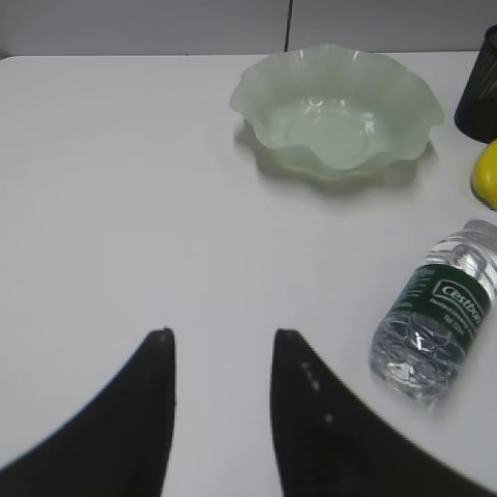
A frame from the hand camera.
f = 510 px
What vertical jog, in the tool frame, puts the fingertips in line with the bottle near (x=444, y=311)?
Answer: Down 0.106 m.
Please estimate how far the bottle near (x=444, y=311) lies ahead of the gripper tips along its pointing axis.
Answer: 0.207 m.
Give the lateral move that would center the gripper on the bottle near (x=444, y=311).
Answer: Right 0.156 m.
